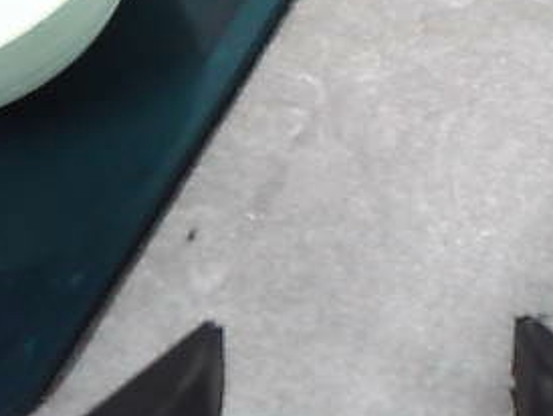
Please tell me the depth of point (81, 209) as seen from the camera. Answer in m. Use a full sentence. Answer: Looking through the camera, point (81, 209) is about 0.264 meters away.
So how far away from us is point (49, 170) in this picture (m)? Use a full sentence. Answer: Measured from the camera, point (49, 170) is 0.271 meters away.
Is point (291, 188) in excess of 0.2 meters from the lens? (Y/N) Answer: Y
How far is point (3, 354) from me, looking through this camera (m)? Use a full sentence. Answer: Relative to the camera, point (3, 354) sits at a depth of 0.249 meters.
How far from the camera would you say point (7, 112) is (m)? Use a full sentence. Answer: In this image, the depth of point (7, 112) is roughly 0.280 meters.
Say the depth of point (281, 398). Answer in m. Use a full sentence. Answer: The estimated depth of point (281, 398) from the camera is 0.243 meters.
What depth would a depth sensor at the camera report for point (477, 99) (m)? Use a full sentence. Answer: In camera coordinates, point (477, 99) has a depth of 0.272 meters.
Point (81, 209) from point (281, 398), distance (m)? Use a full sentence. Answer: The vector from point (81, 209) to point (281, 398) has a length of 0.078 meters.
